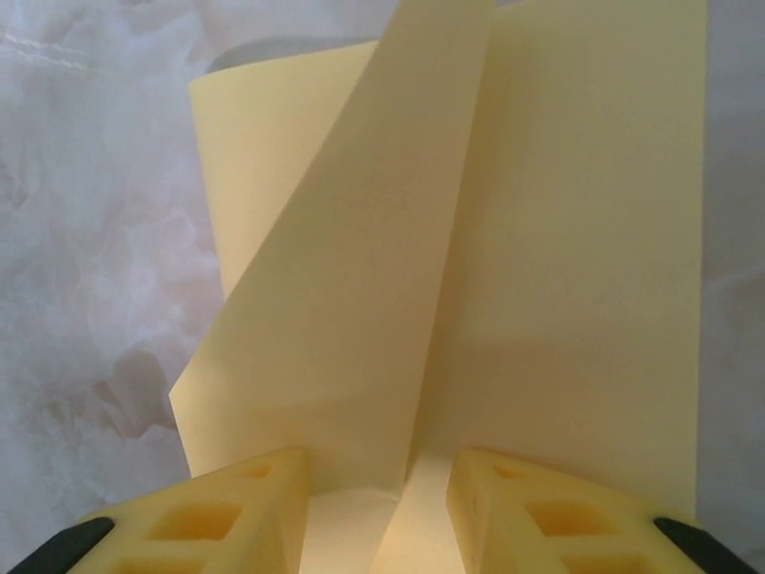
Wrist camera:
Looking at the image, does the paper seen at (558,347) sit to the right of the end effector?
yes
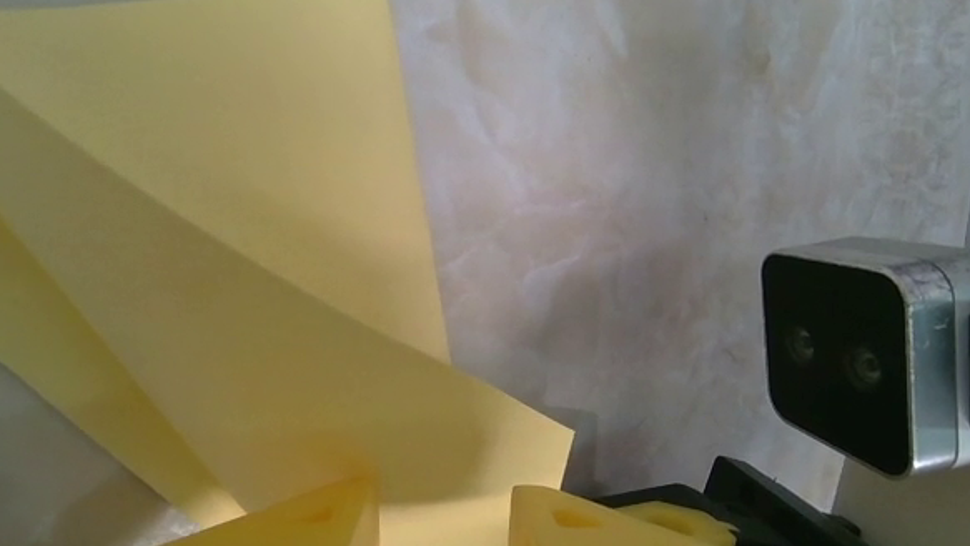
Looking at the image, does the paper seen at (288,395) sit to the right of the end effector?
no
